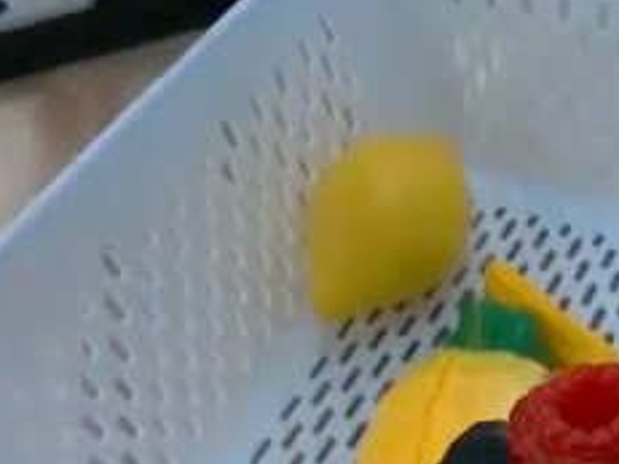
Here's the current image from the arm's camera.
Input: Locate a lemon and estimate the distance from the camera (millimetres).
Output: x=387, y=223, 232 millimeters
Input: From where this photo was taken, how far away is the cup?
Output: cup not found
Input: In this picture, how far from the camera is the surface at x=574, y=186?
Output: 254 millimeters
